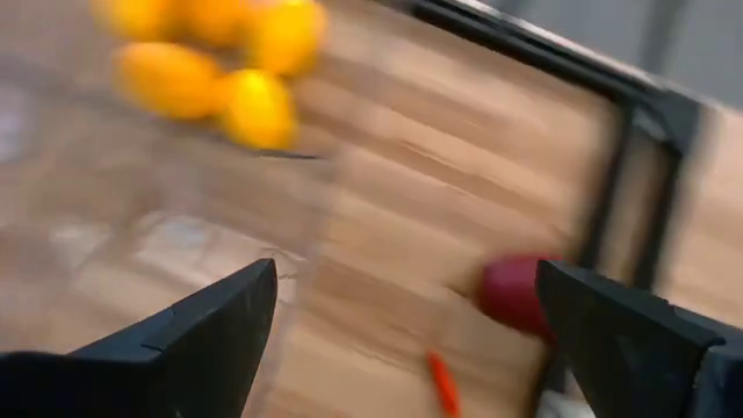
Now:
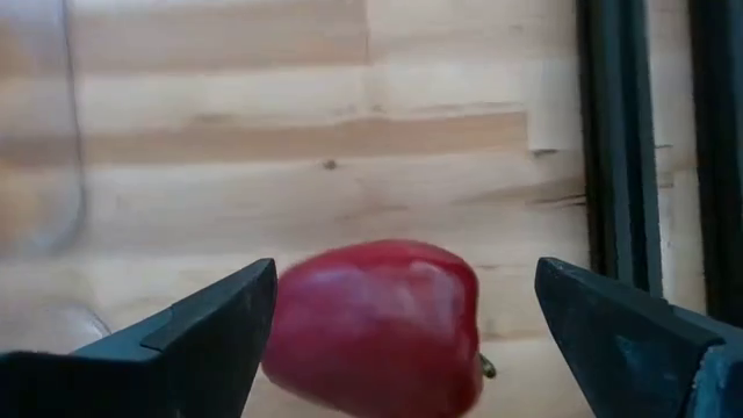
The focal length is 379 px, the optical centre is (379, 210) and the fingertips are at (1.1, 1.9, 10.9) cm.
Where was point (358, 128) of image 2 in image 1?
[477, 180]
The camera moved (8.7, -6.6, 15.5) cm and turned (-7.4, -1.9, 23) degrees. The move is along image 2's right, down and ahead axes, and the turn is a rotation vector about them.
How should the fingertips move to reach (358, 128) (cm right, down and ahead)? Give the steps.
Match in image 1: (477, 180)
Lens distortion: small
Corrected for the turn = (477, 180) rotated by (7.4, 1.9, -23) degrees = (463, 91)
Disparity in x = 463 − 358 = 105 px
Pixels from centre = 463 − 379 = 84 px
Depth = (focal length × move right − pixels from centre × move ahead) / disparity = (379 × 8.7 − 84 × 15.5) / 105 = (3297.3 − 1302) / 105 = 1995.3 / 105 = 19.0 cm
Right of the camera = (x − centre x) × depth / focal length = (358 − 379) × 19.0 / 379 = -1.1 cm
Down from the camera = (y − centre y) × depth / focal length = (128 − 210) × 19.0 / 379 = -4.1 cm
From the fingertips = (right, down, depth) − fingertips = (-1.1, -4.1, 19.0) − (1.1, 1.9, 10.9) = (-2.2, -6.0, 8.1) cm
Between the fingers? no
